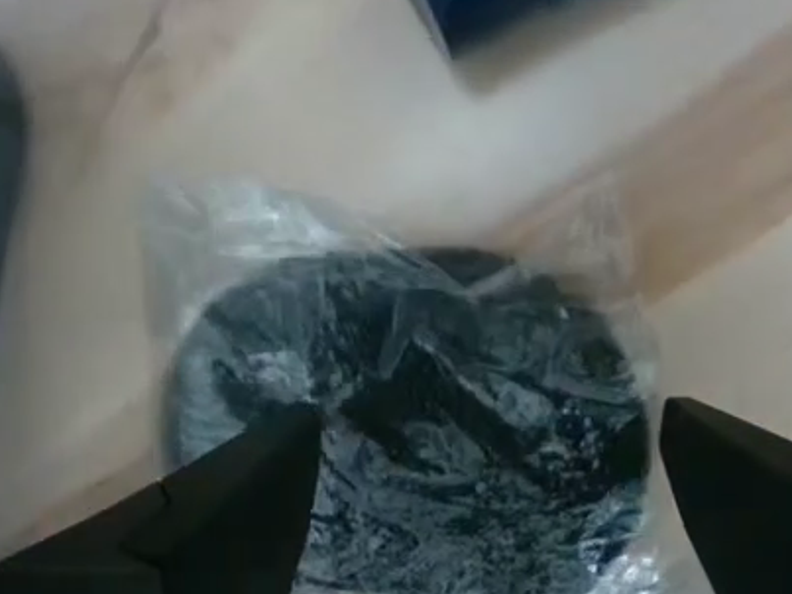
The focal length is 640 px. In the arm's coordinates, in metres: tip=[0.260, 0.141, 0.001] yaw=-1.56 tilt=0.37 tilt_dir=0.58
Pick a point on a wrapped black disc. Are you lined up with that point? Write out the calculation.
Wrapped black disc: pixel (405, 433)
Where the gripper would land: (509, 397)
Offset right in the picture: about -0.021 m
Offset up in the picture: about -0.008 m
Picture right, in the arm's axes = (cos(yaw), sin(yaw)) = (cos(-1.56), sin(-1.56)) = (0.011, -1.000)
Picture up, in the arm's axes = (-sin(yaw), cos(yaw)) = (1.000, 0.011)
Move = offset right * picture right + offset up * picture up = -0.021 * (0.011, -1.000) + (-0.008) * (1.000, 0.011) = (-0.008, 0.021) m
Goal = tip + move = (0.260, 0.141) + (-0.008, 0.021) = (0.252, 0.162) m
Length of the move = sqrt((-0.008)^2 + 0.021^2) = 0.022 m
Lined up (within 0.02 m)? 0.022 >= 0.02, so no
